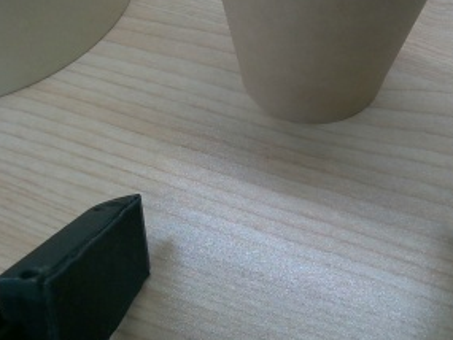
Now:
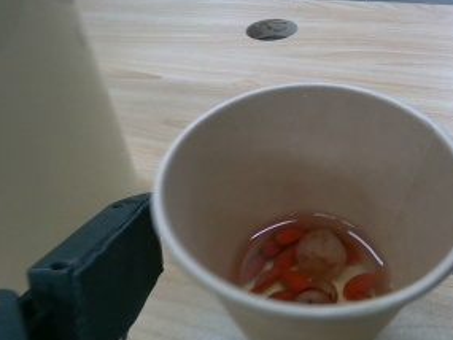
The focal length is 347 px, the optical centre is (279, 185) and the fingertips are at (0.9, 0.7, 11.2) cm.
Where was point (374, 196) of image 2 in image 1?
out of view
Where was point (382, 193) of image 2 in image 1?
out of view
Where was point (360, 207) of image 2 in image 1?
out of view
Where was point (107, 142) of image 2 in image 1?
out of view
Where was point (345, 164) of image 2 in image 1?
out of view
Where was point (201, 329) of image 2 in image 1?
[196, 79]
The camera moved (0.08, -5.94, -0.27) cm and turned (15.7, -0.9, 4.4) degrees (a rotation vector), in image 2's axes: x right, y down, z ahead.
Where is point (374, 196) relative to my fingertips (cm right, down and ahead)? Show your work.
In image 1: out of view, so can't triangulate
Depth by eye ≈ 11.7 cm
Right of the camera = (x − centre x) × depth ÷ focal length = (374 − 279) × 11.7 ÷ 347 = 3.2 cm
Down from the camera = (y − centre y) × depth ÷ focal length = (196 − 185) × 11.7 ÷ 347 = 0.4 cm
From the fingertips = (right, down, depth) − fingertips = (3.2, 0.4, 11.7) − (0.9, 0.7, 11.2) = (2.3, -0.3, 0.5) cm
Between the fingers? maybe
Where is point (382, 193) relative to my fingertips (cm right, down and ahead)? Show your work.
In image 1: out of view, so can't triangulate
Depth by eye ≈ 11.3 cm
Right of the camera = (x − centre x) × depth ÷ focal length = (382 − 279) × 11.3 ÷ 347 = 3.4 cm
Down from the camera = (y − centre y) × depth ÷ focal length = (193 − 185) × 11.3 ÷ 347 = 0.3 cm
From the fingertips = (right, down, depth) − fingertips = (3.4, 0.3, 11.3) − (0.9, 0.7, 11.2) = (2.5, -0.4, 0.1) cm
Between the fingers? maybe
